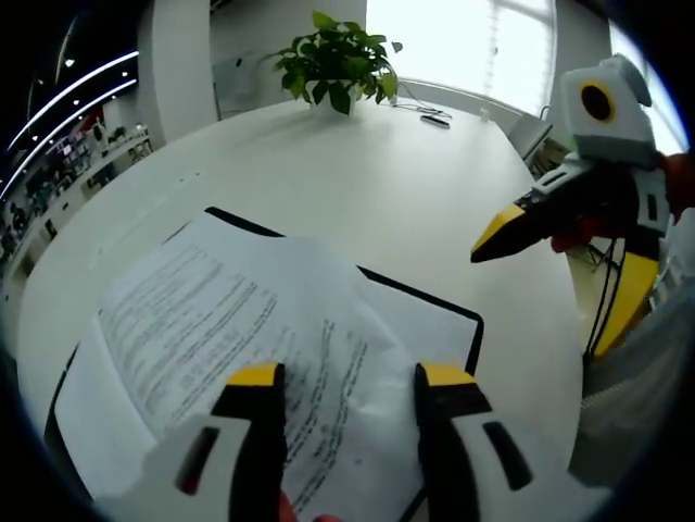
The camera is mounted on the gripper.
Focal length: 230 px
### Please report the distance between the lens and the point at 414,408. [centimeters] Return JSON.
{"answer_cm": 10.1}

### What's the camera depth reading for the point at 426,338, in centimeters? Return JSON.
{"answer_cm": 13.0}

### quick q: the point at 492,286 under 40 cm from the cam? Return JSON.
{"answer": true}

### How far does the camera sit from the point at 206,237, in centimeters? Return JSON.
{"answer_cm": 20.0}

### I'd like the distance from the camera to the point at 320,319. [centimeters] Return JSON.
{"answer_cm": 14.3}

